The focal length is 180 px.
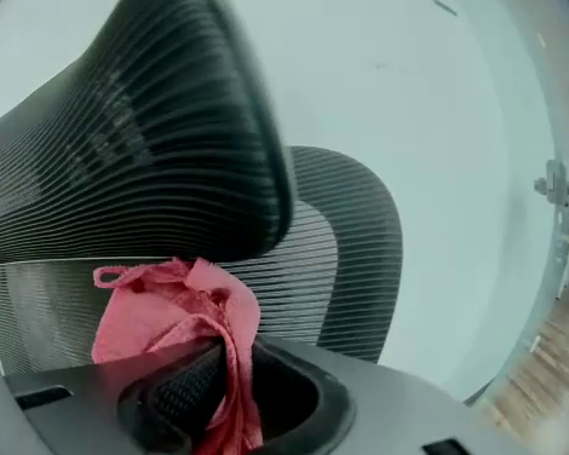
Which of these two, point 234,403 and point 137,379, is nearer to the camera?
point 137,379

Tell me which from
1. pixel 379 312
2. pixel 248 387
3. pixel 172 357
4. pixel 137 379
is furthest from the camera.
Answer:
pixel 379 312

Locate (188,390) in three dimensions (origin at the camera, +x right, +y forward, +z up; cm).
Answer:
(-3.7, 5.2, -6.9)

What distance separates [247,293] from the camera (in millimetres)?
95

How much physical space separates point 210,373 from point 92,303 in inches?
4.88

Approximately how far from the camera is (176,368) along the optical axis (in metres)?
0.05

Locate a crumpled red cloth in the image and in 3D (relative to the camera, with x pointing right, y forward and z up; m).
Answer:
[177, 309], at (-0.061, 0.088, -0.048)

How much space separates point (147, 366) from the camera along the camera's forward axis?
0.05 metres

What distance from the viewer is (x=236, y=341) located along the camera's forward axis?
0.08 m

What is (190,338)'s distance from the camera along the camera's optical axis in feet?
0.27

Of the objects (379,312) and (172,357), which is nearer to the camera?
(172,357)

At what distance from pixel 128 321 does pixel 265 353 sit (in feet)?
0.28

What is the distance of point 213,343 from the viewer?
3.10 inches

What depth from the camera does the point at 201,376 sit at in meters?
0.06

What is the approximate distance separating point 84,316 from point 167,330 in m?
0.10

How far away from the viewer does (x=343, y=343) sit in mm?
108

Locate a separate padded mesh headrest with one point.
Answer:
(134, 121)

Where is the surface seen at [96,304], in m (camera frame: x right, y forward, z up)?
(-0.149, 0.091, -0.060)

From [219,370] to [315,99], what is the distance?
25.2 cm
